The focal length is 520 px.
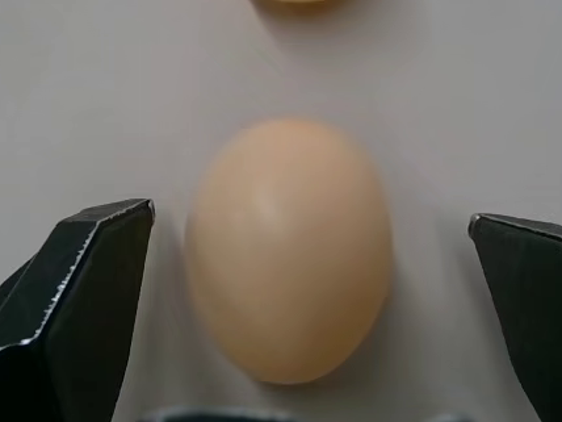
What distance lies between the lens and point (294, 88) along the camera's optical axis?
127 mm

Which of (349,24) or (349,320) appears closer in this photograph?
(349,320)

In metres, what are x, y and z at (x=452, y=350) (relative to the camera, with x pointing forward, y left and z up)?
(0.104, -0.034, -0.028)

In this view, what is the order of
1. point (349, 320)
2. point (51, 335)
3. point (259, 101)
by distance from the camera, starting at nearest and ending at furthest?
point (51, 335) < point (349, 320) < point (259, 101)

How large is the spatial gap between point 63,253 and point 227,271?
2.7 centimetres

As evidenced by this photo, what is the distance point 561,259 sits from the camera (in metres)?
0.073

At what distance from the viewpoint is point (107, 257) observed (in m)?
0.073

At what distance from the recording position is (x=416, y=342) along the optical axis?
10.4 cm

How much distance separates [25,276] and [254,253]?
3.4 cm

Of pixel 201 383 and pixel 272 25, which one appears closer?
pixel 201 383

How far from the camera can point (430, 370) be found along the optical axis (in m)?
0.102

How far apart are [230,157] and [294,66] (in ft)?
0.143

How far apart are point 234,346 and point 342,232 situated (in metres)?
0.026

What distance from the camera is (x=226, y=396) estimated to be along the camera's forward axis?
0.101m

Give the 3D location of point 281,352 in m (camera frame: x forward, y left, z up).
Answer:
(0.085, 0.000, -0.023)

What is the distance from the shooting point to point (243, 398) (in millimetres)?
101

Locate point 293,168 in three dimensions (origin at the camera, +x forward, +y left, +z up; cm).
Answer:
(9.0, -0.2, 0.7)

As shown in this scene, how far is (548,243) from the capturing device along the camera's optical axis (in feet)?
0.248

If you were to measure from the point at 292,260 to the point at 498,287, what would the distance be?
0.037 metres

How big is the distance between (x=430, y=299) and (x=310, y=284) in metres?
0.035

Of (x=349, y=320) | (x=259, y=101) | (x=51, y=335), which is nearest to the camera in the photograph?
(x=51, y=335)

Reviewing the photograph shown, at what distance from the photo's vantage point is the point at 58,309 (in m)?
0.060

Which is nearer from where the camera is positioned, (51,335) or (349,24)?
(51,335)
